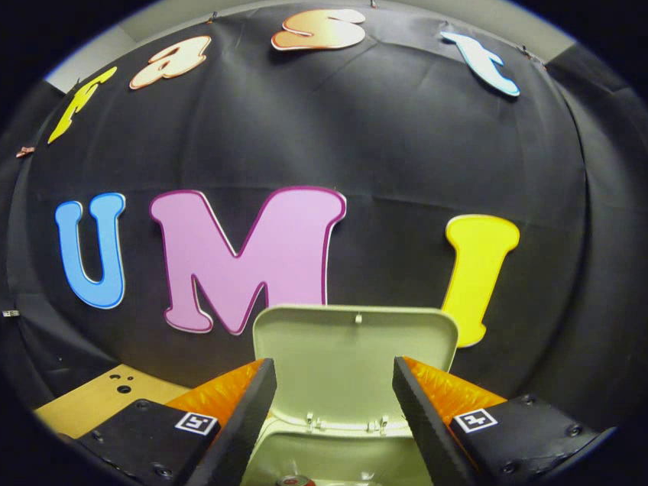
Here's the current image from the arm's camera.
camera-to-point at <385, 122> distance (centimetres): 34
the point at <276, 81> camera range (centimetres): 34
the point at <314, 414> depth value (centimetres): 21
depth of the point at <351, 430> (centimetres): 20
distance between the point at <194, 284> and the point at <384, 203> (centimetres): 36
depth reading for the point at <194, 284> (centimetres): 40
range to the point at <384, 203> (centimetres): 36
the point at <186, 269> camera depth (centimetres): 39
